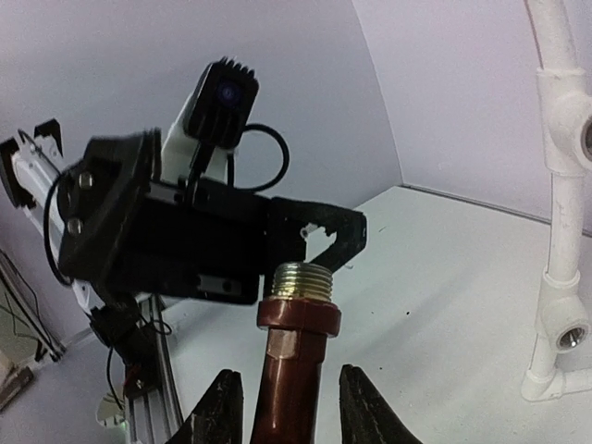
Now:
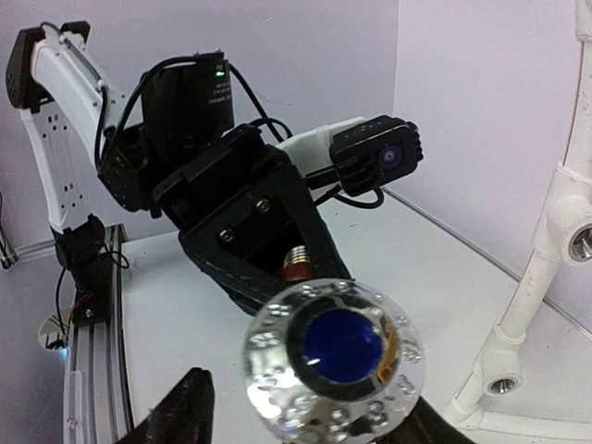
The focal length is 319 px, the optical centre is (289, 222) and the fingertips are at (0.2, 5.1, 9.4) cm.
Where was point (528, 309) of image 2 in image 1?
[570, 242]
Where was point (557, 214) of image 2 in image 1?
[556, 120]
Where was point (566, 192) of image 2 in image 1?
[557, 94]
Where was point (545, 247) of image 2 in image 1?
[561, 164]
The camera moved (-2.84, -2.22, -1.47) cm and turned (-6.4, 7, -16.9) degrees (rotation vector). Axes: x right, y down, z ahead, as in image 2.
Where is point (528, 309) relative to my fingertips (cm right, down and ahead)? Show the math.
Same point in image 1: (570, 242)
Lens distortion: too large to triangulate
Estimated depth ~ 19.7 cm
Right of the camera ~ 18.9 cm
Down from the camera ~ 6.9 cm
From the fingertips = (right, down, depth) - fingertips = (18.9, 6.9, 19.7) - (0.2, 5.1, 9.4) = (18.7, 1.8, 10.3) cm
Between the fingers? no
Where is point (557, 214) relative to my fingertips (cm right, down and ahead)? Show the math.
Same point in image 1: (556, 120)
Lens distortion: large, but it mostly cancels out here
Without the rotation = (556, 120) rotated by (6.4, -7, 16.9) degrees = (523, 164)
Parallax in y = 164 - 214 = -50 px
Pixels from centre = 164 - 222 = -58 px
Depth = (focal length * move down - pixels from centre * move ahead) / parallax = (319 * (-2.22) - (-58) * (-1.47)) / (-50) = (-708.18 - 85.26) / (-50) = -793.44 / (-50) = 15.9 cm
Right of the camera ~ 17.7 cm
Down from the camera ~ -0.6 cm
From the fingertips = (right, down, depth) - fingertips = (17.7, -0.6, 15.9) - (0.2, 5.1, 9.4) = (17.5, -5.7, 6.5) cm
Between the fingers? no
